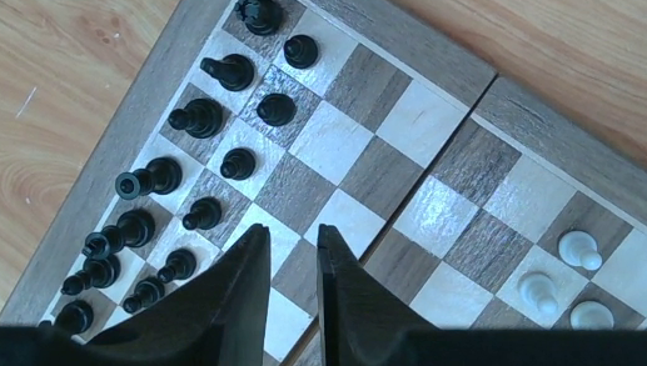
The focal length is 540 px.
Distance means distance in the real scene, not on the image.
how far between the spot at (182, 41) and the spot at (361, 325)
21.5 cm
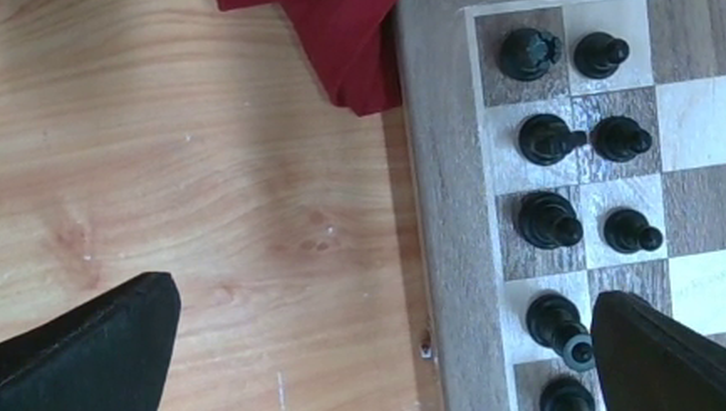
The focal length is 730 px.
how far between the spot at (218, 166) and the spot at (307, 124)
3.7 cm
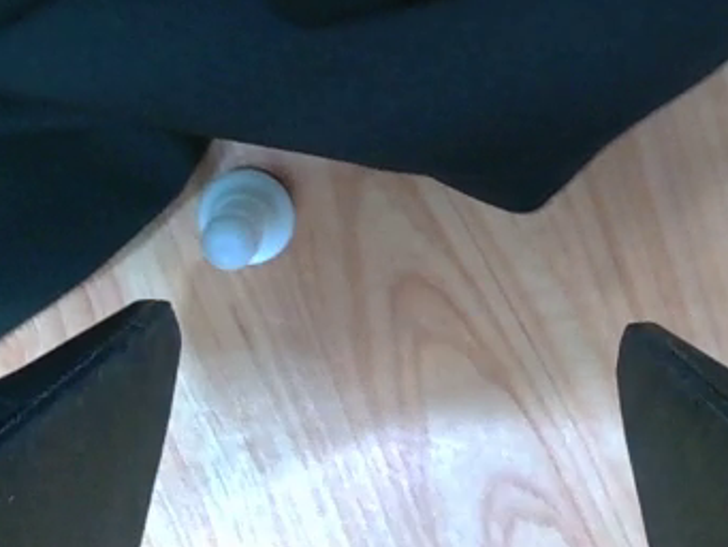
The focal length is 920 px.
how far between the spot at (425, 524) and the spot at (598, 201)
6.8 cm
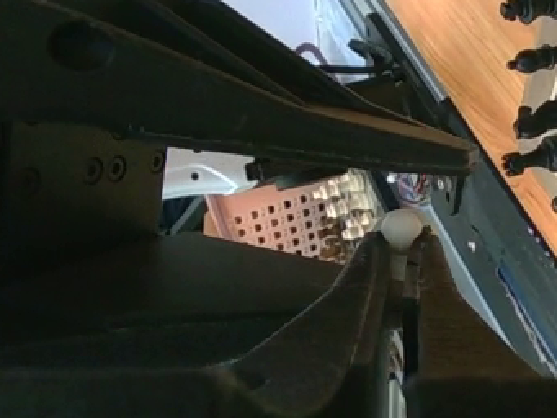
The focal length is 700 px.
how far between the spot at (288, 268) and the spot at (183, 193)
33.1 cm
